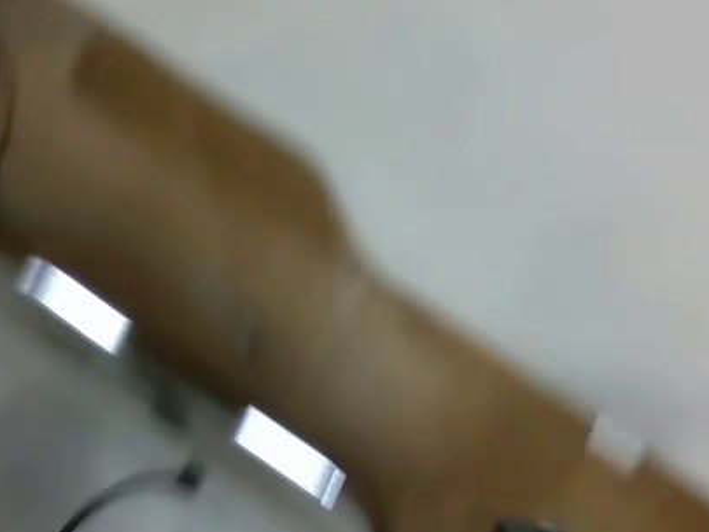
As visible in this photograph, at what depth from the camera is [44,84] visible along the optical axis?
992 millimetres

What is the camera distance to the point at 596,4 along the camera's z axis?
1.482 ft

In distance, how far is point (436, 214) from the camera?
456mm

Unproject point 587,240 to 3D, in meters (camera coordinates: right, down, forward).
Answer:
(0.095, -0.010, 0.451)

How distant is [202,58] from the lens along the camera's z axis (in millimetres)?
466

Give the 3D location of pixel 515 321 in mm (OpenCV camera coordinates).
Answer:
(67, 23, 452)

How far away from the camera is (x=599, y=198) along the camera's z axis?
0.451 m

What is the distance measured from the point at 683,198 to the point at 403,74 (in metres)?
0.125

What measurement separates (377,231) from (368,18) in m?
0.091

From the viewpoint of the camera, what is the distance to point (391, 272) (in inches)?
18.02

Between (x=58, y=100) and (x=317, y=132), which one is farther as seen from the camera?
(x=58, y=100)

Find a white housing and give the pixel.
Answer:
(67, 487)

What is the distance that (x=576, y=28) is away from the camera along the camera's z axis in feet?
1.484

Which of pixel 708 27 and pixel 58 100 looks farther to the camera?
pixel 58 100

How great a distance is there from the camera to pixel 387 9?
0.459m

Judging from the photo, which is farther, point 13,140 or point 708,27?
point 13,140

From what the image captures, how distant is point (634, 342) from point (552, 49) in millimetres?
125

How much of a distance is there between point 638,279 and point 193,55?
21.1 centimetres
